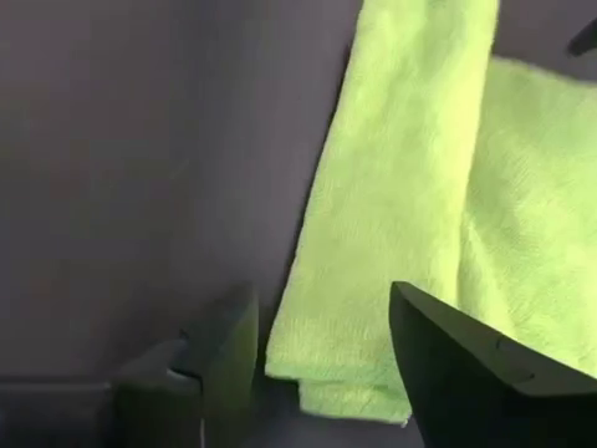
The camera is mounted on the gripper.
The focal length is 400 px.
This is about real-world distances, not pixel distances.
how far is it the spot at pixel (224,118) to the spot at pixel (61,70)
Roughly 7.1 cm.
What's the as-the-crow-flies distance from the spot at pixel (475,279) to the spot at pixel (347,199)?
Roughly 5.7 cm.
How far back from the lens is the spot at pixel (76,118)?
Roughly 16.4 cm.
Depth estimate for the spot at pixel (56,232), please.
Roughly 15.4 cm.
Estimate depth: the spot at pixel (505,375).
Roughly 6.1 cm.
